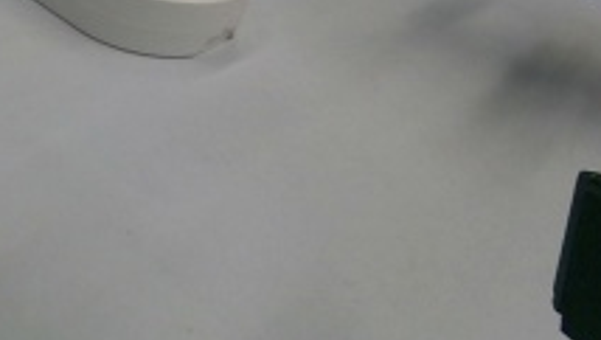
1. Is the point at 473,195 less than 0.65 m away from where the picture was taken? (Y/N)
Y.
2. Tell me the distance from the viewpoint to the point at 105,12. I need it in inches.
10.1 in.
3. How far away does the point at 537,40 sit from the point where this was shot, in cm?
44.6 cm.
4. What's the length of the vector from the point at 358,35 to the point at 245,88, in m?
0.106 m.
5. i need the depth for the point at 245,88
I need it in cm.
28.3 cm.
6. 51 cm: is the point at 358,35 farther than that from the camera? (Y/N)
N.
